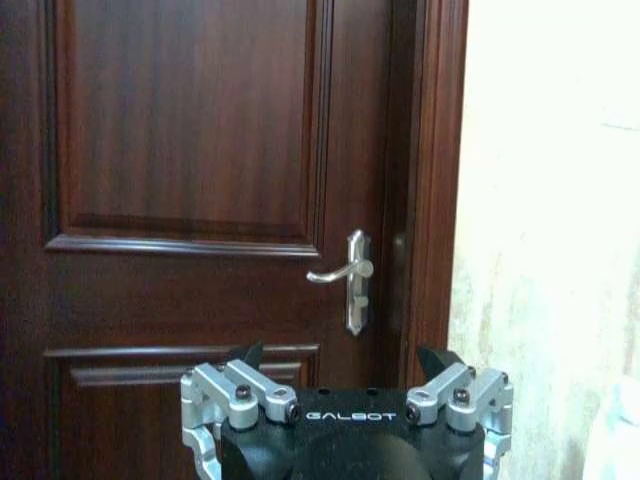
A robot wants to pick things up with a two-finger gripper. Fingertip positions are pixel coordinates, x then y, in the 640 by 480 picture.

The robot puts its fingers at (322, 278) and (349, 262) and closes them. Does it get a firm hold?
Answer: No

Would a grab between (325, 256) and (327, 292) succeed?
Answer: Yes

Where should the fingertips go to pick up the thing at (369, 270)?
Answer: [[336, 256], [337, 283]]

